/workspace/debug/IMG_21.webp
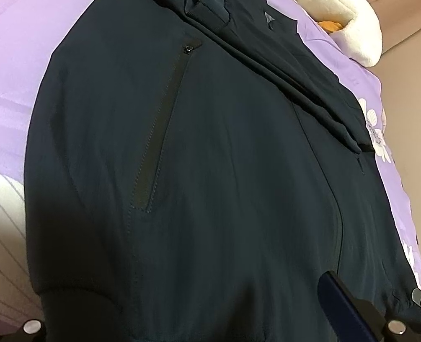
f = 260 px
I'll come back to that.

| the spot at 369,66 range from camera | 76.4 centimeters. |
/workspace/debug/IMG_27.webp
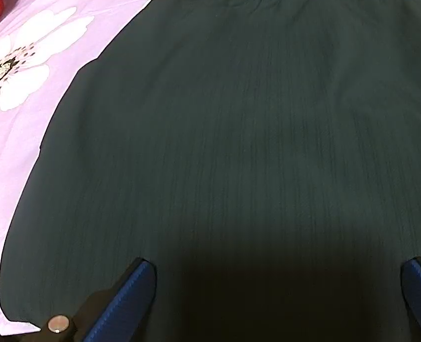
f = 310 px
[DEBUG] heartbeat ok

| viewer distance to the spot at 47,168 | 16.2 centimeters. |
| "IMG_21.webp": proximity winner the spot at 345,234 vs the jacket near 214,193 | The jacket near 214,193. |
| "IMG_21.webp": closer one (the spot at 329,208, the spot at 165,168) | The spot at 165,168. |
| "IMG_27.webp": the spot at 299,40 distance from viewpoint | 18.6 centimeters. |
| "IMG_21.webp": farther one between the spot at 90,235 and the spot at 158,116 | The spot at 158,116. |
